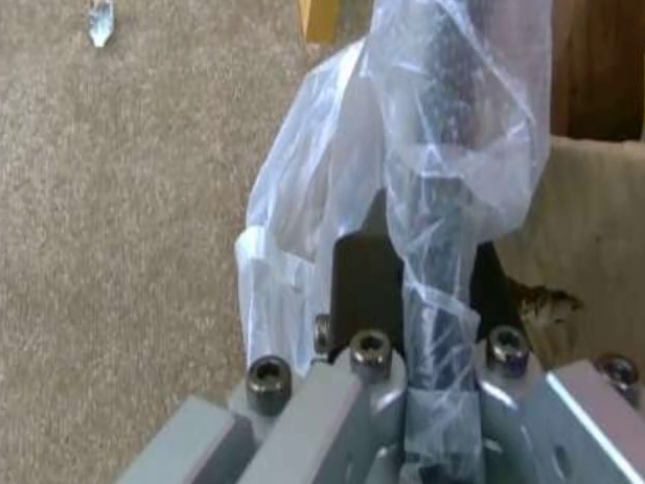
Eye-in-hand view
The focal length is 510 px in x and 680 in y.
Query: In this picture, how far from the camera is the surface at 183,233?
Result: Roughly 374 mm
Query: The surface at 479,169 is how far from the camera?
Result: Roughly 107 mm
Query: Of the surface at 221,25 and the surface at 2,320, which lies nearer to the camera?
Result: The surface at 2,320
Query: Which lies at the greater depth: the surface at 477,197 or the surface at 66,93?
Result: The surface at 66,93
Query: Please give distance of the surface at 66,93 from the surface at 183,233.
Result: Roughly 124 mm
